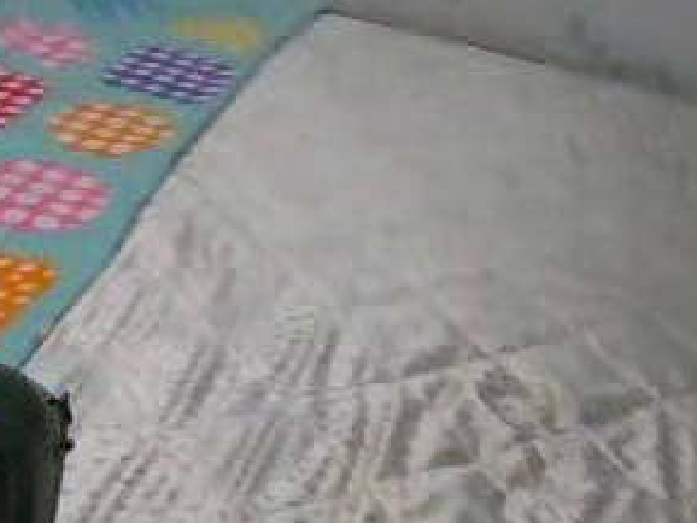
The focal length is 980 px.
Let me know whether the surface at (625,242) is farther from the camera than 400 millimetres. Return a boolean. true
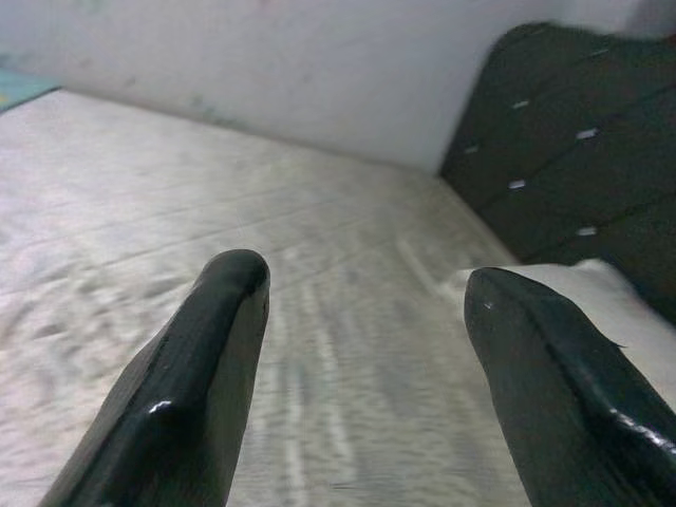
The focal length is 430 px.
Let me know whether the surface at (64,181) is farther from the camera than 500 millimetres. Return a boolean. true
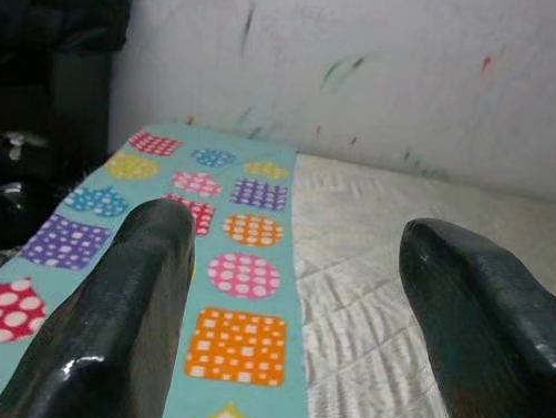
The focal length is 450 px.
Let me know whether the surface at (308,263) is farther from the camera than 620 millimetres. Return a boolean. true
